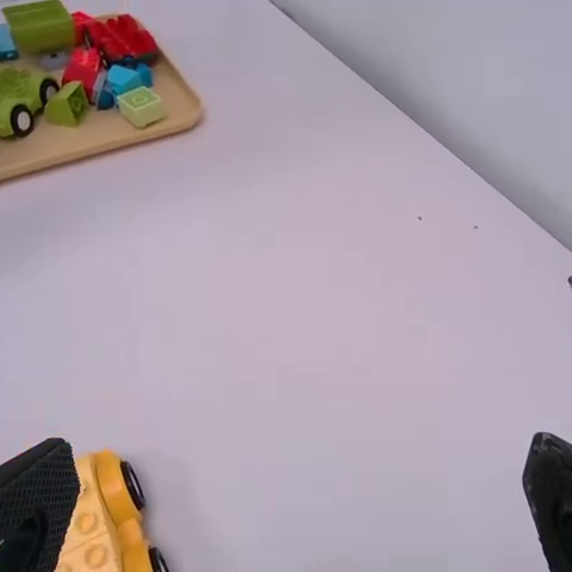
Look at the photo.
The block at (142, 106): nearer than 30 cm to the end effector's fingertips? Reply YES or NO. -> NO
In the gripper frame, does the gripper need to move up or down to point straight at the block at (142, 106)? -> up
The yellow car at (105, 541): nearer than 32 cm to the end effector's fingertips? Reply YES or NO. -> YES
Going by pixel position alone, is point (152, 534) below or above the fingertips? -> below
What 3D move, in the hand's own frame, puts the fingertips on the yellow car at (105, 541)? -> left 8.8 cm / down 12.2 cm / forward 7.0 cm
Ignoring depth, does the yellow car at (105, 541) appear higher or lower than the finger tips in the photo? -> lower
